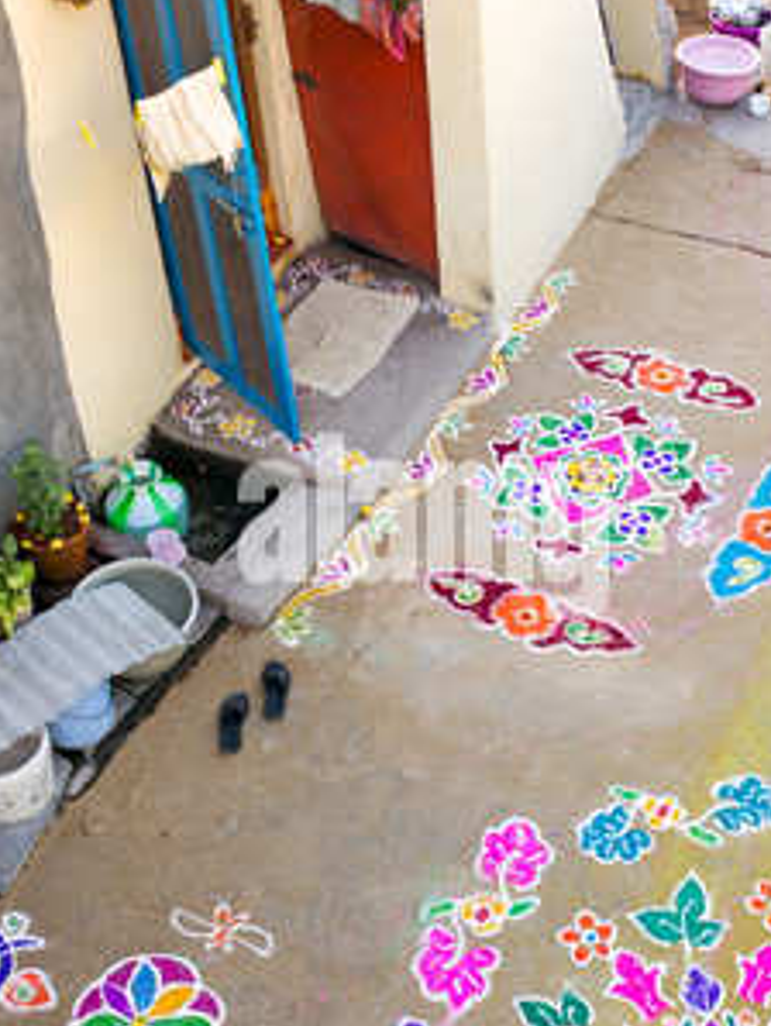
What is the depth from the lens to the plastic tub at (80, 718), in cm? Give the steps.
Edge pixels: (54, 746), (114, 697)
True span across the view: about 32.1 cm
Span in the image = sqrt((114 - 54)^2 + (746 - 697)^2) = 77 px
Focal length: about 1450 px
Distance from the camera = focal length * true span / span in the image = 1450 * 32.1 / 77 = 604.5 cm
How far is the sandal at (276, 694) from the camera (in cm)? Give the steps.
Edge pixels: (276, 660), (276, 721)
True span across the view: about 26.2 cm
Span in the image = 721 - 660 = 61 px
Distance from the camera = focal length * true span / span in the image = 1450 * 26.2 / 61 = 622.8 cm
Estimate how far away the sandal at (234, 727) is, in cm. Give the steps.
Edge pixels: (238, 692), (224, 754)
True span across the view: about 27.2 cm
Span in the image = sqrt((238 - 224)^2 + (754 - 692)^2) = 64 px
Distance from the camera = focal length * true span / span in the image = 1450 * 27.2 / 64 = 616.2 cm
